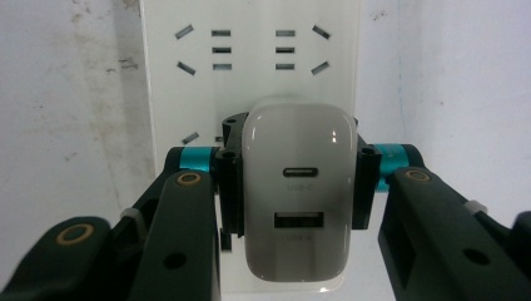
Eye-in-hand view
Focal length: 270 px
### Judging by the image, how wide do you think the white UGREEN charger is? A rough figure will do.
Maybe 34 mm.

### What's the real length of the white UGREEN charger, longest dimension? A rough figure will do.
That's around 60 mm.

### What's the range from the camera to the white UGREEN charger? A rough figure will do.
That's 82 mm.

